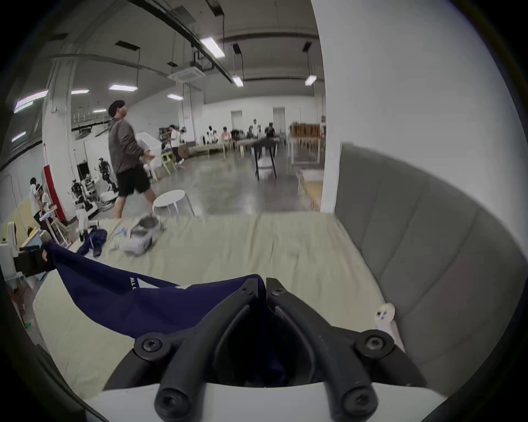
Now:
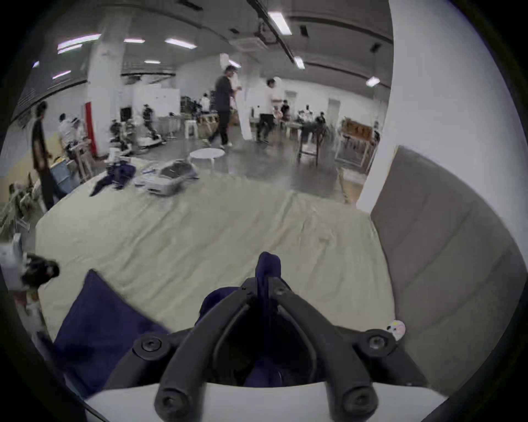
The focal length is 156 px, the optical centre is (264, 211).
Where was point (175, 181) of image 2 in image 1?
[146, 238]
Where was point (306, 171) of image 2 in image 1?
[267, 185]
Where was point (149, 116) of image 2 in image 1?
[106, 169]
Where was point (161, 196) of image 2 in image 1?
[137, 255]
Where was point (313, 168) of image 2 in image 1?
[274, 179]
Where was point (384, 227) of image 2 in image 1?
[348, 223]
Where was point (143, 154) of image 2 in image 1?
[109, 210]
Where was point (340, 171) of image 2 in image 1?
[300, 174]
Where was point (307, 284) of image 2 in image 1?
hidden
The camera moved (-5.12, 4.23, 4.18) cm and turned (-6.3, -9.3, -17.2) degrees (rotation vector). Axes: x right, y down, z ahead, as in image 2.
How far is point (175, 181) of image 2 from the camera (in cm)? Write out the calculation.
Match in image 1: (146, 238)
Lens distortion: too large to triangulate
Depth ≈ 65.4 cm
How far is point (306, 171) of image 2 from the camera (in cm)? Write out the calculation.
Match in image 1: (267, 185)
Lens distortion: small
Without the rotation = (267, 185) rotated by (6.3, 9.3, 17.2) degrees = (303, 173)
Parallax in x = 303 - 306 = -3 px, too small to triangulate
Depth ≈ 268.9 cm
